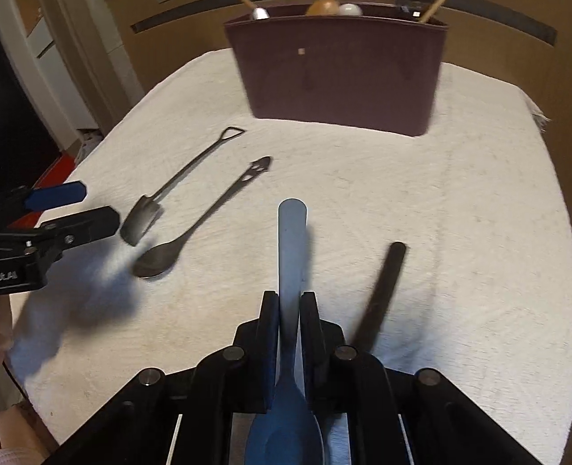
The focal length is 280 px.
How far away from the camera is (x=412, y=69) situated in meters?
0.16

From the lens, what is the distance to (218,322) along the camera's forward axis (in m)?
0.15

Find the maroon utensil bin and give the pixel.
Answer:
(340, 68)

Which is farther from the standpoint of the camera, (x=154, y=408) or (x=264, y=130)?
(x=264, y=130)

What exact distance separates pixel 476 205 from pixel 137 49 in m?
0.80

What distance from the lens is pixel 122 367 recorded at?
5.38 inches

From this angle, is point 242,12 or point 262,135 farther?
point 242,12

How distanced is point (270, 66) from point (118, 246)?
19.8 centimetres

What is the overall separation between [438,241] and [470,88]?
26.0 centimetres

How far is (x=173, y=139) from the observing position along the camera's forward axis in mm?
269

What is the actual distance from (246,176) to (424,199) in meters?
0.14

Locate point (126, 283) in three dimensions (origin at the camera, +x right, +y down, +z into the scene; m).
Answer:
(-0.115, 0.037, 0.172)

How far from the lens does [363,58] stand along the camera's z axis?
0.17 metres

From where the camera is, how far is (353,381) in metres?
0.06

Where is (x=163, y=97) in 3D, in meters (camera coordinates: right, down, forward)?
(-0.184, -0.201, 0.346)

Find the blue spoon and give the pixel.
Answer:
(289, 372)

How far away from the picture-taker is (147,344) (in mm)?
145

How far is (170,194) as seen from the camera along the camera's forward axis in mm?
217

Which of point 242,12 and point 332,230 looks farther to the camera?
point 242,12
